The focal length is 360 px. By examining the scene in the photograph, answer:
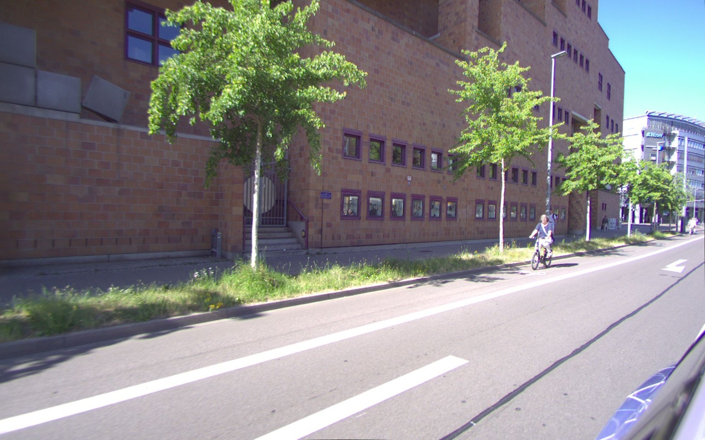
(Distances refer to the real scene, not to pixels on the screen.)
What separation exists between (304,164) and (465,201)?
8.65 metres

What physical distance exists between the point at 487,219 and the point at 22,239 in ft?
57.4

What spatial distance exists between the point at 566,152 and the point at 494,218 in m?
6.62

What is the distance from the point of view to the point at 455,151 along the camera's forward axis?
13983 mm

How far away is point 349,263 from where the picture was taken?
10025 millimetres

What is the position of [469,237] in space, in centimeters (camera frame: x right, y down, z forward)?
(575, 97, 1728)

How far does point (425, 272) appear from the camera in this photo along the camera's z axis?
9.32 m

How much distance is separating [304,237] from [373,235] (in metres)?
2.77

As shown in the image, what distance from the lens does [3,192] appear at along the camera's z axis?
7670 mm

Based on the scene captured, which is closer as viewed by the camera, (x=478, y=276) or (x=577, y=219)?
(x=478, y=276)

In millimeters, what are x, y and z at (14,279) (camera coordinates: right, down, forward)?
(-6194, 1145, 6765)

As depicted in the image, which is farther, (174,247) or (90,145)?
(174,247)

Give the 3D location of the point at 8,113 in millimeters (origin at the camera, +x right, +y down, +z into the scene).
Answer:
(-7171, -2088, 7702)

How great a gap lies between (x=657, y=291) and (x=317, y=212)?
28.4ft

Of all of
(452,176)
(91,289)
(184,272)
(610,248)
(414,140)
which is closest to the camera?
(91,289)

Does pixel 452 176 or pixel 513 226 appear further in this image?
pixel 513 226

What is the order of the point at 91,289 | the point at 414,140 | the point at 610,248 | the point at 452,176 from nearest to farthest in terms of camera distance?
the point at 91,289 → the point at 414,140 → the point at 452,176 → the point at 610,248

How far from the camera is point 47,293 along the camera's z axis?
565 centimetres

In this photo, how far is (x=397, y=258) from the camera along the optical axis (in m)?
10.1

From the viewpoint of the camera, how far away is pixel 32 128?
26.1 feet

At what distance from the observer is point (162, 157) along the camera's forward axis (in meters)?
9.62

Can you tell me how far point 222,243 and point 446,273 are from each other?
20.7ft

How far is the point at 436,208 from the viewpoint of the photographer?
16056mm
